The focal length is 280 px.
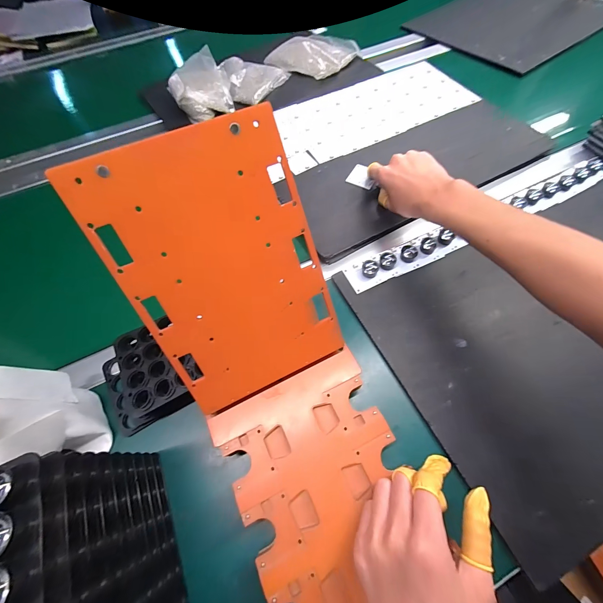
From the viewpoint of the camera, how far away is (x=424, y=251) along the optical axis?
0.403 meters

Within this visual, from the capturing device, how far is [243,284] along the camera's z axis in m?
0.251

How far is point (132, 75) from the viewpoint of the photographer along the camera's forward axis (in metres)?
0.871

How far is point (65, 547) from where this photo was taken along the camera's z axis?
0.547 ft

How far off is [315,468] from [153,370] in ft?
0.666

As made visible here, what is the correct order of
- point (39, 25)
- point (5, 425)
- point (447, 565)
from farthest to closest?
point (39, 25), point (5, 425), point (447, 565)

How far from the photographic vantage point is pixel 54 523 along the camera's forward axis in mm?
167

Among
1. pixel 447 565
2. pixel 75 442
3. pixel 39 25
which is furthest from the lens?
pixel 39 25

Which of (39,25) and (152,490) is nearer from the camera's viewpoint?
(152,490)

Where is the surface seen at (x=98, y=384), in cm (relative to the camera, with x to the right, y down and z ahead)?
(-25.2, 10.2, 34.6)

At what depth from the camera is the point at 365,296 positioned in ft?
1.242

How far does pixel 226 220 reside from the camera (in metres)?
0.231

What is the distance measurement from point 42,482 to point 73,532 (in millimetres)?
39

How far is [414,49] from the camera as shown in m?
0.707

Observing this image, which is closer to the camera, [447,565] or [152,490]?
[447,565]

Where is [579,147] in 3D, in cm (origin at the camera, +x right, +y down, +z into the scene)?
(49.9, -27.7, 50.2)

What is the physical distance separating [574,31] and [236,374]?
47.76 inches

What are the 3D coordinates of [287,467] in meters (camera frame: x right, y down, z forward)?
(-0.013, 0.160, 0.269)

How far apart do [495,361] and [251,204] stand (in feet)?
1.112

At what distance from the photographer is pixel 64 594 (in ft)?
0.507

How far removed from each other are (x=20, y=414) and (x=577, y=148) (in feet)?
2.876

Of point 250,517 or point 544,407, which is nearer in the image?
point 250,517

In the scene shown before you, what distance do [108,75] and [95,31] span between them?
10.5 centimetres
